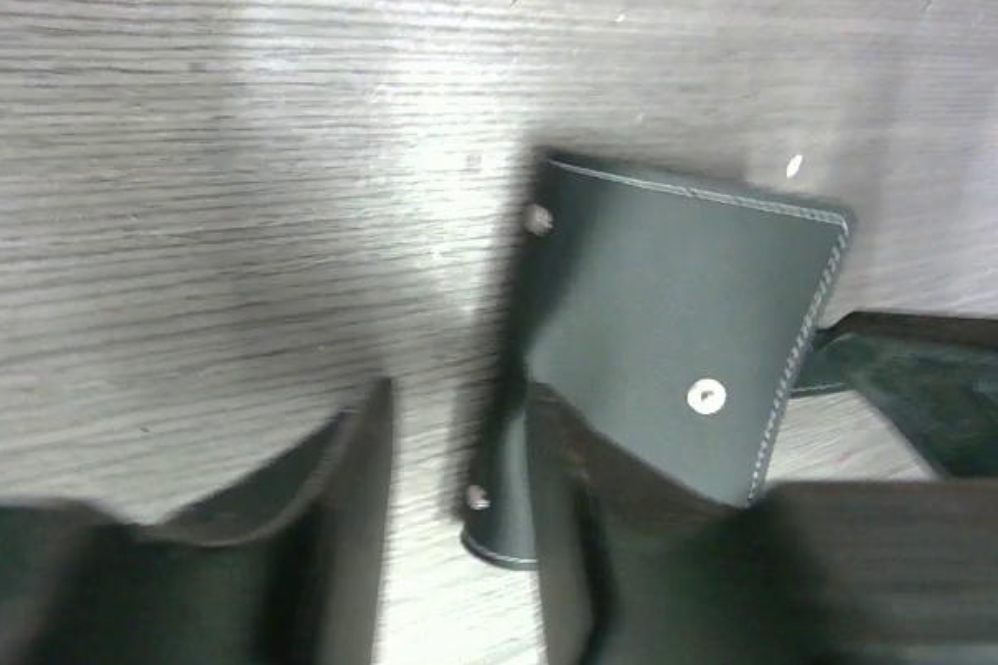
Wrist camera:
the card holder @ (668, 297) approach depth from the jaw tips ... 0.019 m
required lateral move for the card holder @ (668, 297) ... right
